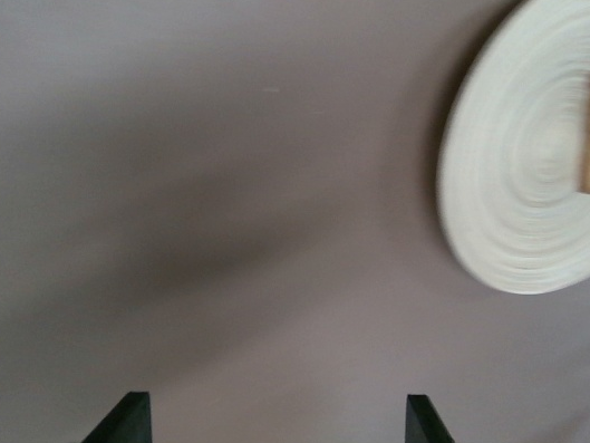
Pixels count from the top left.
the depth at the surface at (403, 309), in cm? 43.5 cm
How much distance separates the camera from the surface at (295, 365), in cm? 42.0 cm
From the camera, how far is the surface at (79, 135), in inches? 11.5 in
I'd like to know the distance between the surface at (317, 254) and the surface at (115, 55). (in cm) 21.6 cm
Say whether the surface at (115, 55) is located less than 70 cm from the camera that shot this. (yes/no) yes
